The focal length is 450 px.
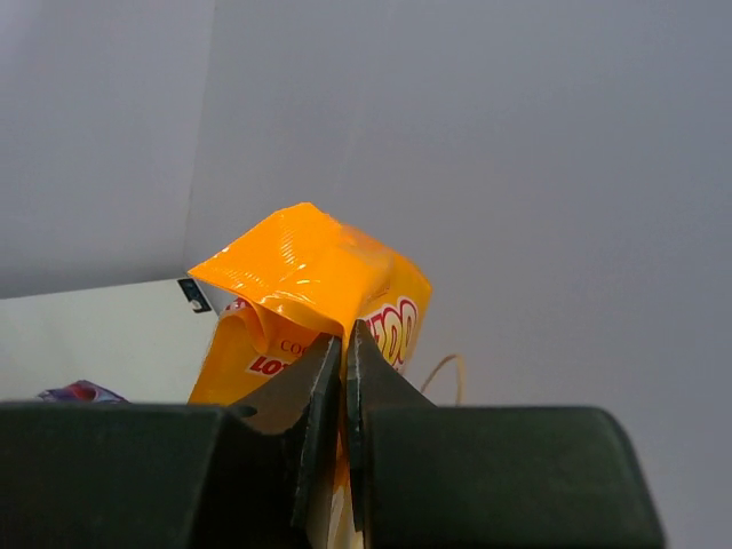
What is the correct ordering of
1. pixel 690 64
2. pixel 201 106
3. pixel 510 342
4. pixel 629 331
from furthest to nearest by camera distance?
1. pixel 201 106
2. pixel 510 342
3. pixel 629 331
4. pixel 690 64

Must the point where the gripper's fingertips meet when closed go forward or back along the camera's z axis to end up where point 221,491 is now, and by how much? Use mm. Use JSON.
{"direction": "back", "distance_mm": 116}

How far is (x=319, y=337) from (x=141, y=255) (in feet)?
2.929

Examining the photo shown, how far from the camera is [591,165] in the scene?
1.127ft

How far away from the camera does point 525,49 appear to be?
36.7 centimetres

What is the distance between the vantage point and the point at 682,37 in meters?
0.292

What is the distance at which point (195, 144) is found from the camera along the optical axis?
2.724 feet

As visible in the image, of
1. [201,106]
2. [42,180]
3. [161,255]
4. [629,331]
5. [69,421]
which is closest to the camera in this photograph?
[69,421]

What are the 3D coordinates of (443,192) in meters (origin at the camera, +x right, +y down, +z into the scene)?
(0.077, -0.089, 0.448)

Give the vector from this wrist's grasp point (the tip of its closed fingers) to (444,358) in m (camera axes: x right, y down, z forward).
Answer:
(0.088, 0.065, 0.321)

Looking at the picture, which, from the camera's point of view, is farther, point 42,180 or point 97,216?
point 97,216

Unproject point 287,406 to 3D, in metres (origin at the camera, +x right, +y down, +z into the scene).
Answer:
(-0.014, 0.022, 0.078)

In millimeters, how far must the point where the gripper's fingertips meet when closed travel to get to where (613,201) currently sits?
279

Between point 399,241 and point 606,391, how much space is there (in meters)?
0.251

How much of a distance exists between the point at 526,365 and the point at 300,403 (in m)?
0.361

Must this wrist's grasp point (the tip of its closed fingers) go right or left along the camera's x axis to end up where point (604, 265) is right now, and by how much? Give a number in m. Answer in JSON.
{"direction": "right", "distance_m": 0.192}

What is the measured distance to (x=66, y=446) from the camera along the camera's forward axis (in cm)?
3.2

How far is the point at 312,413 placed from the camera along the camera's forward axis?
0.077 meters

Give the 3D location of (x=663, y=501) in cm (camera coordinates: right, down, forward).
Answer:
(22.4, 16.6, 33.3)

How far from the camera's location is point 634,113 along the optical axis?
31.8 centimetres

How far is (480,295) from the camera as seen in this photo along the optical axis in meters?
0.430

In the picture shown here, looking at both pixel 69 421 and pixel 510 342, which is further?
pixel 510 342

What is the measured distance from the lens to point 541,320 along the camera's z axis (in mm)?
388

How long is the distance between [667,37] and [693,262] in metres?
0.153

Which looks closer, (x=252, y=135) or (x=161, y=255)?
(x=252, y=135)

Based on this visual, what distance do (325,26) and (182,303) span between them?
0.581 metres

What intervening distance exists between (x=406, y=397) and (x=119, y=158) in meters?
0.840
